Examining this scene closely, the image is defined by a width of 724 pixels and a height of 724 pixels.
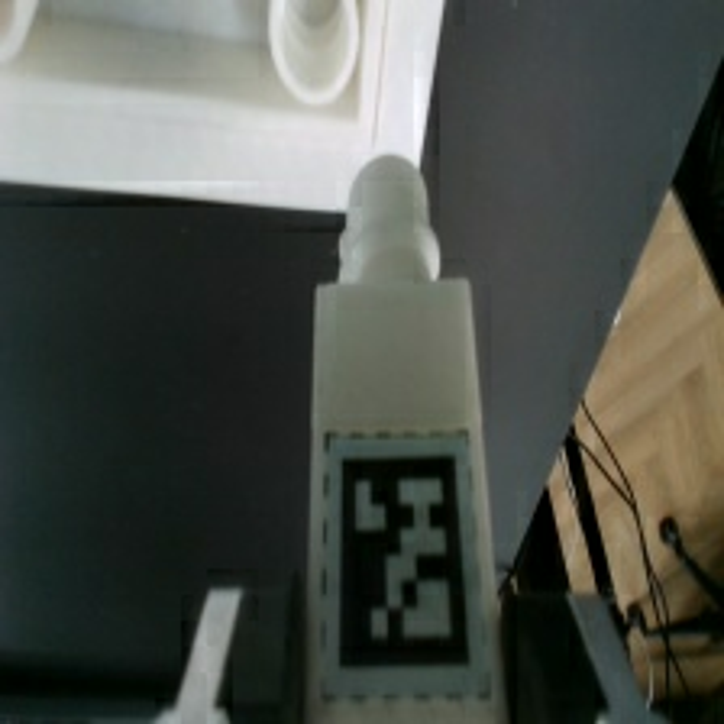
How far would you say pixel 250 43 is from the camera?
207mm

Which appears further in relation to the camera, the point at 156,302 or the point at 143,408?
the point at 143,408

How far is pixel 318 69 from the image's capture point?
0.201m

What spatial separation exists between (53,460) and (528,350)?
0.304m

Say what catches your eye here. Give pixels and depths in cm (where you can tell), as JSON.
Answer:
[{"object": "held leg", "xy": [405, 486]}, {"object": "tabletop", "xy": [227, 273], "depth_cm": 27.2}]

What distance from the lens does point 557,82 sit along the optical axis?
9.49 inches

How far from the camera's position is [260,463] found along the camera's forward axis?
1.144ft

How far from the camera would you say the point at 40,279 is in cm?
26.2

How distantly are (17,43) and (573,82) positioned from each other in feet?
0.757

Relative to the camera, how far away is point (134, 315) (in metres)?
0.279

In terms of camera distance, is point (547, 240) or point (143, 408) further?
point (143, 408)

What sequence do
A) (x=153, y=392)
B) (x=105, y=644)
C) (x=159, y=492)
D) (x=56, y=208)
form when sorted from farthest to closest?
(x=105, y=644) > (x=159, y=492) > (x=153, y=392) > (x=56, y=208)

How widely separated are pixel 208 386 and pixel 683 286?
4.643ft

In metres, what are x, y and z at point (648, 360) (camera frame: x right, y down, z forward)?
(0.804, 0.007, 1.470)

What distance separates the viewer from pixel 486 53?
23.1 centimetres

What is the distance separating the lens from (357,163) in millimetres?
214

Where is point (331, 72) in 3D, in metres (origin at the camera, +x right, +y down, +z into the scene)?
(-0.014, -0.062, 0.198)

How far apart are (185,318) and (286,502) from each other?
0.122m
